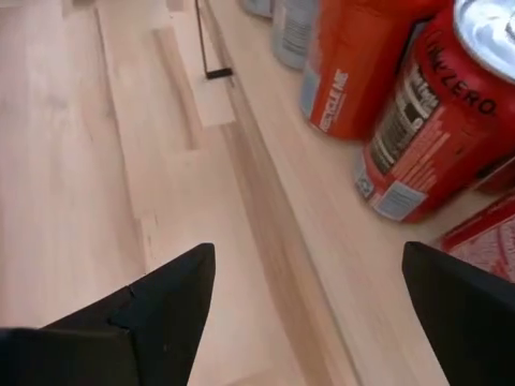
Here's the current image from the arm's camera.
- Find the depth of the red can @ <494, 76>.
- 12.0cm
- Identify whether the red can @ <494, 76> is left or right of the gripper in the image.
- right
- As seen by the hand camera, should the hand move up or down to line up on the red can @ <494, 76>?
- up
